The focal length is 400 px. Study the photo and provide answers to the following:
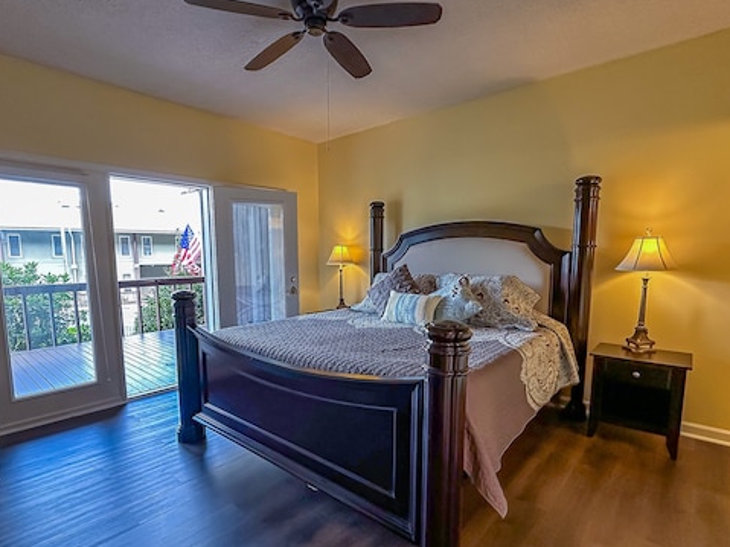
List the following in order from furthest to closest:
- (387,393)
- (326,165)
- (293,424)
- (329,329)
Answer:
(326,165)
(329,329)
(293,424)
(387,393)

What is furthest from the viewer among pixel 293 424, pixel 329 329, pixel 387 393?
pixel 329 329

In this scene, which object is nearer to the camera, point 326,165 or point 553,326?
point 553,326

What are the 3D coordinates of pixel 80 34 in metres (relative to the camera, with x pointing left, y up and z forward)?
(1.76, 1.46, 2.49)

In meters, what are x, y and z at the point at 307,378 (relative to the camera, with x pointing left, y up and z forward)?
(0.29, -0.51, 1.91)

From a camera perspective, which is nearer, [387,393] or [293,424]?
[387,393]

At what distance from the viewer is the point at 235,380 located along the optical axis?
2349mm

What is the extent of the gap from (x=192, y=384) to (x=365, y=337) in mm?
1235

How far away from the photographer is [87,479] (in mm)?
2149

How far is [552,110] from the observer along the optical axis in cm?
342

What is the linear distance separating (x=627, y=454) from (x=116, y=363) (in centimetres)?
388

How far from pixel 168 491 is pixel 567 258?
3110 millimetres

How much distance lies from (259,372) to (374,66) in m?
2.34

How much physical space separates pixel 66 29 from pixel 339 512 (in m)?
3.19

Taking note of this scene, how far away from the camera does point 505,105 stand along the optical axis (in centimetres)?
363

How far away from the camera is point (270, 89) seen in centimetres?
341

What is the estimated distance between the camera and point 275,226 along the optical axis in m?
4.48

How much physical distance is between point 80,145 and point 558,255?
3.78 meters

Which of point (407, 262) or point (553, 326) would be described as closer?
point (553, 326)

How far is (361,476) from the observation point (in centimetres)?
176

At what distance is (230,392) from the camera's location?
2.40 metres

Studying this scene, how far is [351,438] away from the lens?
1785 millimetres

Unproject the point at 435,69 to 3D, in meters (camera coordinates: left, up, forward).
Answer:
(-0.50, 1.50, 3.19)
